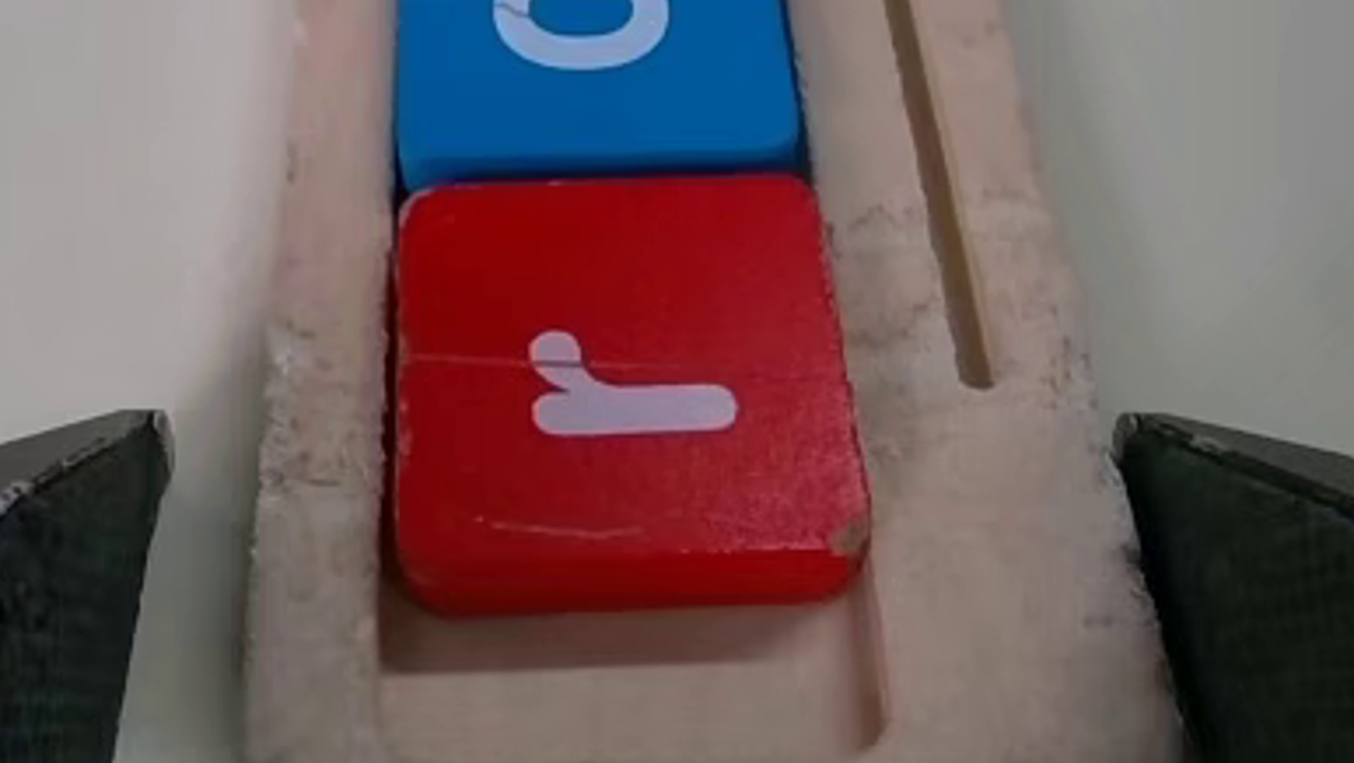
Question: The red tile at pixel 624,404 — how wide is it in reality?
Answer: ~2.9 centimeters

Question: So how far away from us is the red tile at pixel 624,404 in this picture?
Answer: ~9.0 centimeters

